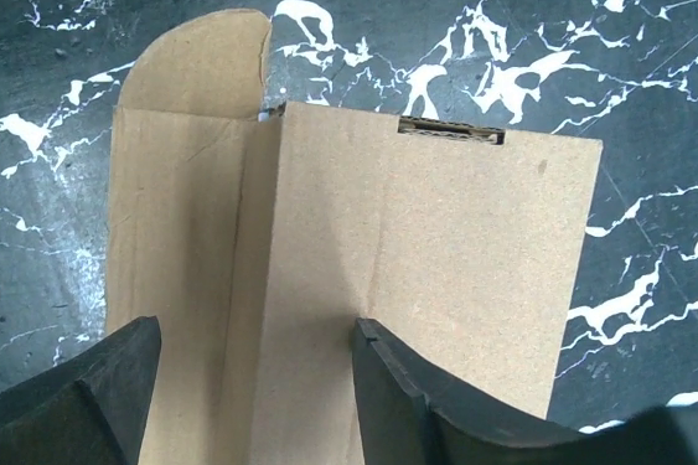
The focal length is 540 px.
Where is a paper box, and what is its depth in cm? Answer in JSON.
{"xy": [310, 217], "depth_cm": 14.1}
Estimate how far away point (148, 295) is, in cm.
18.8
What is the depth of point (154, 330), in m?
0.143
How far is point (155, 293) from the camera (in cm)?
18.8
